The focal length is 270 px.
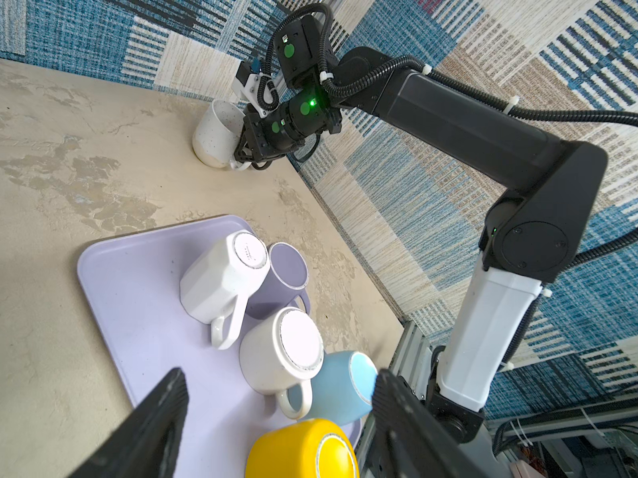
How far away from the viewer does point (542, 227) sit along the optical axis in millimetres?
299

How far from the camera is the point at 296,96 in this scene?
37.2cm

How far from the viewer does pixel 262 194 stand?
586mm

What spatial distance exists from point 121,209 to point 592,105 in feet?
2.589

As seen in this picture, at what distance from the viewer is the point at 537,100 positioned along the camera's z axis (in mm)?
561

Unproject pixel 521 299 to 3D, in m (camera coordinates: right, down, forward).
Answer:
(0.221, 0.062, 0.334)

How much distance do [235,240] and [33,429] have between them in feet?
0.730

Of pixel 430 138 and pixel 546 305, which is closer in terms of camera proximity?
pixel 430 138

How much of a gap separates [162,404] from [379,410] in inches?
2.62

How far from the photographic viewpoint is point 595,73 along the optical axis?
20.54 inches

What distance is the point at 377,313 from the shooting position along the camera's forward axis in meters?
0.656

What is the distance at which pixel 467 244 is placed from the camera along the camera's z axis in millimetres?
668

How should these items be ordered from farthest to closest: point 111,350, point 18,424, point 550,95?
point 550,95, point 111,350, point 18,424

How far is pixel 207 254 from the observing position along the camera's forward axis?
0.300m

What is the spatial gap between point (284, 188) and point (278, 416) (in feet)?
1.509

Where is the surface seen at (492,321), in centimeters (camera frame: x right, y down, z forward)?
(20.1, 9.0, 35.1)

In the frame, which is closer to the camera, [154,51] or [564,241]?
[564,241]

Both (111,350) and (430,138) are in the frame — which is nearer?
(111,350)

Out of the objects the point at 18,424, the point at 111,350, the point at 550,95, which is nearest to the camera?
the point at 18,424

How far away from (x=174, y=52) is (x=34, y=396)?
0.583 meters

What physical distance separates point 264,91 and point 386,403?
1.428ft

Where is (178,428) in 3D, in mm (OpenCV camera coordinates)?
(-44, 55, 80)

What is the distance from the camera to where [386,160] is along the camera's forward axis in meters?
0.707
